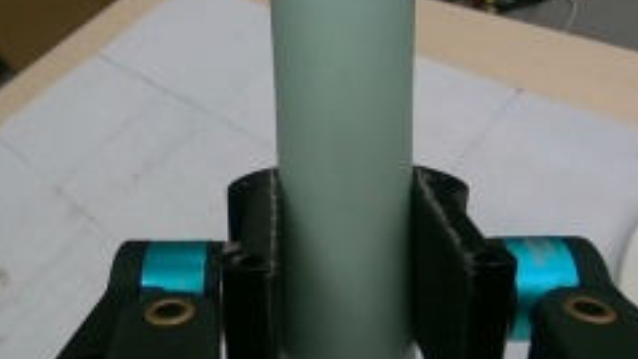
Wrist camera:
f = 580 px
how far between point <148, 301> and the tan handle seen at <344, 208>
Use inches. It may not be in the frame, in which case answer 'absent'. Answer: absent
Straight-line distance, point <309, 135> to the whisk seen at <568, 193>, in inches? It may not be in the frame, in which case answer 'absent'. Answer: absent
